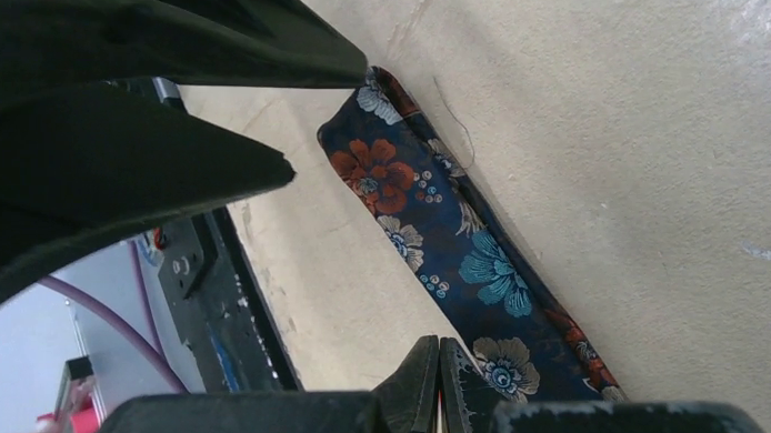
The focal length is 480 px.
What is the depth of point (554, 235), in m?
0.15
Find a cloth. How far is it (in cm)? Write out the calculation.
Pixel: (393, 162)
Edges: (423, 288), (502, 230)
Apparent span = sqrt((502 - 423)**2 + (288 - 230)**2) = 98 px
True span ~ 3.2 cm
Depth = focal length * true span / apparent span = 480 * 3.2 / 98 = 15.7 cm
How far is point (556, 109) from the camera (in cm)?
14.4
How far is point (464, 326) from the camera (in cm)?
15.6
